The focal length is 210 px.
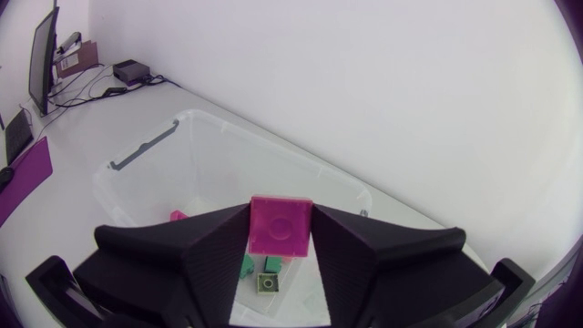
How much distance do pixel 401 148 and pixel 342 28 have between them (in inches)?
12.01

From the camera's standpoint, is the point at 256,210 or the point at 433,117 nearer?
the point at 256,210

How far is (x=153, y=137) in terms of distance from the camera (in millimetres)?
239

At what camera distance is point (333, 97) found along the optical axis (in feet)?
1.529

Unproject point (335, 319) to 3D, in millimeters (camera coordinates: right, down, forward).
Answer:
(21, 66, 61)

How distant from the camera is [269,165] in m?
0.277

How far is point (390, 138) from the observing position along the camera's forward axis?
1.444ft

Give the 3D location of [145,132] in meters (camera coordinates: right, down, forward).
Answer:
(-0.381, -0.058, 0.480)

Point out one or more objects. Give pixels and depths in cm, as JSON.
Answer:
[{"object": "magenta square brick", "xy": [280, 226], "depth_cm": 10.6}]

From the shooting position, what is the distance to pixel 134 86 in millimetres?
662

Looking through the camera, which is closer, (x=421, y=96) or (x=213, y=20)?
(x=421, y=96)

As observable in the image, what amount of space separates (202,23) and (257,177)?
0.550 metres

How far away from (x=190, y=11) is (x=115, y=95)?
0.431 meters

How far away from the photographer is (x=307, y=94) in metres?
0.494

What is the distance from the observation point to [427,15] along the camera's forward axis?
263mm

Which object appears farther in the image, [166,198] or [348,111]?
[348,111]

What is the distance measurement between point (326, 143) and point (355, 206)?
0.318 meters

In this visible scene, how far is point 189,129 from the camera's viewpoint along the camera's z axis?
28.9cm
